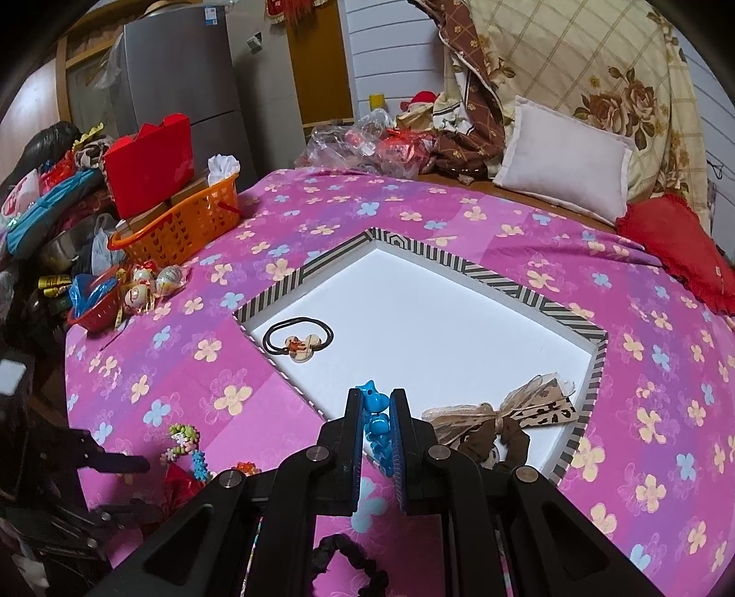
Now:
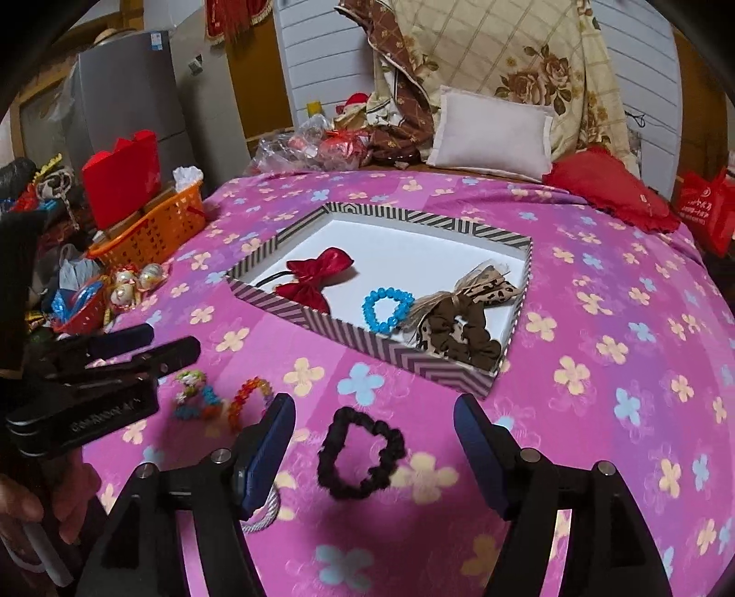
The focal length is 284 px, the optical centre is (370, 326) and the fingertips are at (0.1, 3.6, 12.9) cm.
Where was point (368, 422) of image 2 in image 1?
[356, 556]
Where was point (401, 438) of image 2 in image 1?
[385, 580]
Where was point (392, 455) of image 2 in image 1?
[373, 594]
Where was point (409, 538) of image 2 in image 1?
out of view
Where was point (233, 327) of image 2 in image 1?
[236, 380]
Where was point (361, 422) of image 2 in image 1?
[348, 554]
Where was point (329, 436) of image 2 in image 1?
[313, 560]
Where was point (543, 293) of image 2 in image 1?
[601, 408]
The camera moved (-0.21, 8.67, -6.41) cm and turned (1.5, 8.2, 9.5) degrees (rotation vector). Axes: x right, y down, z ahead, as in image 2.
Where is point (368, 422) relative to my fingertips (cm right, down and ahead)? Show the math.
Match in image 1: (356, 556)
Lens distortion: too large to triangulate
Depth ≈ 20.1 cm
Right of the camera ≈ -0.1 cm
Down from the camera ≈ 7.1 cm
From the fingertips = (right, down, depth) - fingertips = (-0.1, 7.1, 20.1) - (0.1, 3.6, 12.9) = (-0.2, 3.5, 7.2) cm
If I closed now, would that point be between the fingertips? no
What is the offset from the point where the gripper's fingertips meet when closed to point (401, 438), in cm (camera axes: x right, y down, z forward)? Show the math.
Match in image 1: (385, 580)
Lens distortion: too large to triangulate
Depth ≈ 18.9 cm
Right of the camera ≈ 2.2 cm
Down from the camera ≈ 7.9 cm
From the fingertips = (right, down, depth) - fingertips = (2.2, 7.9, 18.9) - (0.1, 3.6, 12.9) = (2.1, 4.3, 6.0) cm
If I closed now, would that point be between the fingertips? no
